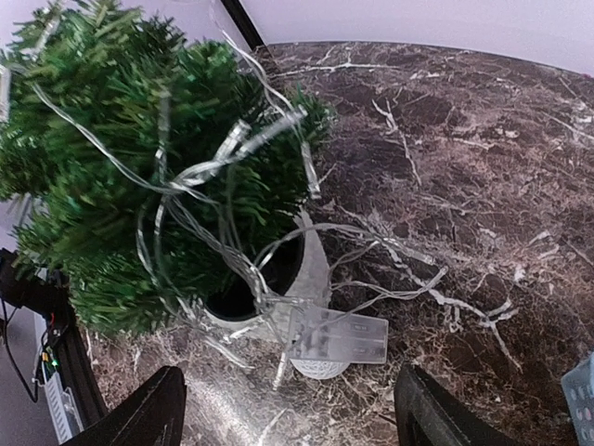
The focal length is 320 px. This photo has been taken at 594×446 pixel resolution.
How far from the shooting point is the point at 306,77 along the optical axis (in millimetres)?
520

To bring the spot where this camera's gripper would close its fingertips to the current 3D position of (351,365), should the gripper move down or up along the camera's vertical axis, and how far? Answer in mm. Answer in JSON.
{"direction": "down", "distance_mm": 60}

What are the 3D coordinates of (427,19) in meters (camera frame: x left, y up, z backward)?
(-0.232, 0.340, -0.422)

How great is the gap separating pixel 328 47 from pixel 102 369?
2.194ft

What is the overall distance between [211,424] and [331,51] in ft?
2.01

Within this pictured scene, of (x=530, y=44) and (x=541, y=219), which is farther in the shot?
(x=530, y=44)

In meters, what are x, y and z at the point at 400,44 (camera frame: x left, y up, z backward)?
(-0.193, 0.309, -0.466)

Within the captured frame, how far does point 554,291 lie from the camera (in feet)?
0.60

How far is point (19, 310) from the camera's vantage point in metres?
0.56

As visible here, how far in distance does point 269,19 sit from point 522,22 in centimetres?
57.4

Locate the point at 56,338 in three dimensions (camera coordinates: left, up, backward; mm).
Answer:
(389, -193, -411)

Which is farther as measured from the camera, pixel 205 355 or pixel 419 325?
pixel 205 355

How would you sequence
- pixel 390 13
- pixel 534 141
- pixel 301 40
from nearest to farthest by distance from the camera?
1. pixel 534 141
2. pixel 390 13
3. pixel 301 40

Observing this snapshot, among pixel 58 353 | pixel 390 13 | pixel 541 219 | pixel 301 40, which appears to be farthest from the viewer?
pixel 301 40

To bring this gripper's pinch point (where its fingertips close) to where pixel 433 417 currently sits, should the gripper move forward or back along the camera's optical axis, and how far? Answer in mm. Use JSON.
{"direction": "back", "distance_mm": 30}

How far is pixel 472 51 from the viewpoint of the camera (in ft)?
1.25

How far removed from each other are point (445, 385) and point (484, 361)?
3.4 centimetres

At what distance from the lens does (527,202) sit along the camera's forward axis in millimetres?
234

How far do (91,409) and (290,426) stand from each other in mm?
282

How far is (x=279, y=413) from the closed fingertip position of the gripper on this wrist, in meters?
0.17

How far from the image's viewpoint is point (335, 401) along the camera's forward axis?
0.719ft

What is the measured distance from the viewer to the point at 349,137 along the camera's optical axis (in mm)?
384

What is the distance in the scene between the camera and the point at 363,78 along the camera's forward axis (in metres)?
0.45

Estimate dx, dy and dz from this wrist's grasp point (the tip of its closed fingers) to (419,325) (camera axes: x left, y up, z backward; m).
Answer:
(-0.102, -0.028, -0.132)

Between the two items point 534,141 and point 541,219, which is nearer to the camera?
point 541,219

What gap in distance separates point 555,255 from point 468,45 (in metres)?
0.39

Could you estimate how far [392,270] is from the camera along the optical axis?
0.26m
